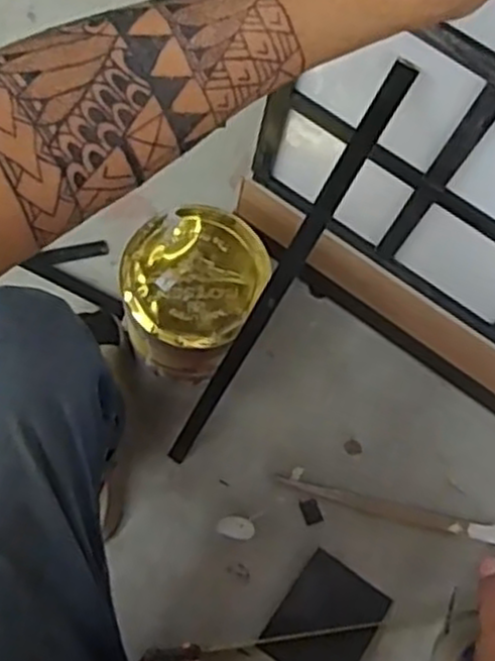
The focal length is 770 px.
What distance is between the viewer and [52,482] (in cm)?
49.3

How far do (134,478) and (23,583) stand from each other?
1.556 ft

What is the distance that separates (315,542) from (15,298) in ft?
1.95

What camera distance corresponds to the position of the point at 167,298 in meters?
0.82

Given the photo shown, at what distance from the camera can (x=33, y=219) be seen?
0.33m

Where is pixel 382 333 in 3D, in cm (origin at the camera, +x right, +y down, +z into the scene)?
(17.9, 0.4, 104.0)

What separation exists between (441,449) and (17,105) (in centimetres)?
82.2

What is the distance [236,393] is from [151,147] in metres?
0.67

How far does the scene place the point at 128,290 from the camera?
817 millimetres

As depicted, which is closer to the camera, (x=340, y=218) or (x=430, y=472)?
(x=340, y=218)

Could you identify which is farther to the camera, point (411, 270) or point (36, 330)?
point (411, 270)

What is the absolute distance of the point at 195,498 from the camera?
3.156 feet

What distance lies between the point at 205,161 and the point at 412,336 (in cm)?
36.6

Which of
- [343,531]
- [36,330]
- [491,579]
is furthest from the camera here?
[343,531]

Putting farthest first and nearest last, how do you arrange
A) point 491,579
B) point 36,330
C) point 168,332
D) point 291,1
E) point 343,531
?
1. point 343,531
2. point 168,332
3. point 491,579
4. point 36,330
5. point 291,1

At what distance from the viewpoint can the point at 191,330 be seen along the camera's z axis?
32.26 inches

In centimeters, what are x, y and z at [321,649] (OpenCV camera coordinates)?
(8.6, 37.8, 93.2)

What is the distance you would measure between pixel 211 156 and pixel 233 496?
0.46 m

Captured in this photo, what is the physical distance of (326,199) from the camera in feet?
2.20

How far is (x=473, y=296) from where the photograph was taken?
81.3 cm

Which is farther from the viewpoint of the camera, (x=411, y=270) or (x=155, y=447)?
(x=155, y=447)

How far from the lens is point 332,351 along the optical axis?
1.03 meters

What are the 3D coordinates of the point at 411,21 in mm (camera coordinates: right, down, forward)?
(76, -143, 359)
